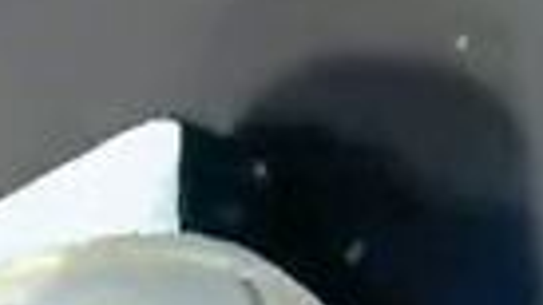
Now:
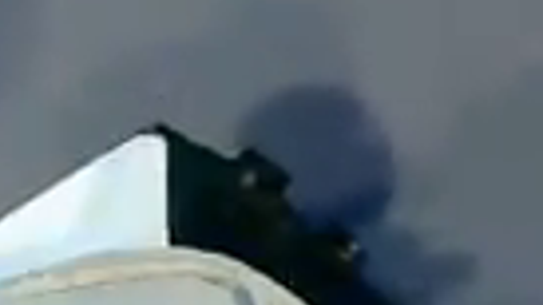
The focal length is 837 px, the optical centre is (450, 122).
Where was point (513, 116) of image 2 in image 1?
out of view
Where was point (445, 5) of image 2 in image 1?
out of view
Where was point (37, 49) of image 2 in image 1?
out of view
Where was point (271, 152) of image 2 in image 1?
out of view
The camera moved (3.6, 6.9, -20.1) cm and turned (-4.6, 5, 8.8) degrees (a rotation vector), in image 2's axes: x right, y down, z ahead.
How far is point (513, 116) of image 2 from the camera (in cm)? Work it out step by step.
In image 1: out of view, so can't triangulate
Depth by eye ~ 39.6 cm
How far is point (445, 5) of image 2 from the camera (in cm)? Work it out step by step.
In image 1: out of view, so can't triangulate
Depth by eye ~ 38.7 cm
